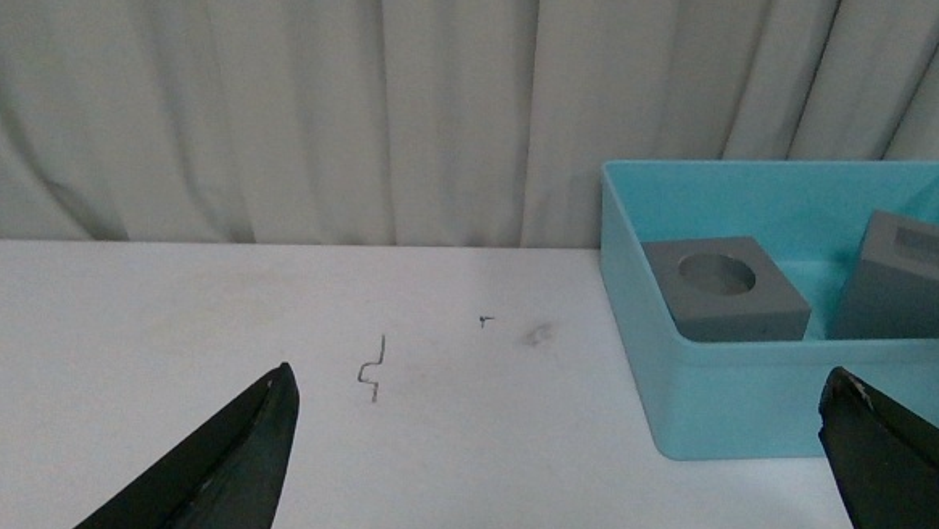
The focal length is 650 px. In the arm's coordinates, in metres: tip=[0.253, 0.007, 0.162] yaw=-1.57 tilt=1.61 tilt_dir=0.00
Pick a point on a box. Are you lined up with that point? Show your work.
Box: pixel (714, 399)
Spot straight below the gripper: below the picture
Offset right in the picture ~ 0.128 m
Offset up in the picture ~ 0.200 m
Picture right, in the arm's axes = (cos(yaw), sin(yaw)) = (cos(-1.57), sin(-1.57)) = (0.001, -1.000)
Picture up, in the arm's axes = (-sin(yaw), cos(yaw)) = (1.000, 0.001)
Move = offset right * picture right + offset up * picture up = 0.128 * (0.001, -1.000) + 0.200 * (1.000, 0.001) = (0.200, -0.128) m
Target = tip + move = (0.253, 0.007) + (0.200, -0.128) = (0.453, -0.121) m
Length of the move = sqrt(0.200**2 + (-0.128)**2) = 0.237 m
Lined up (within 0.02 m)? 0.237 >= 0.02, so no
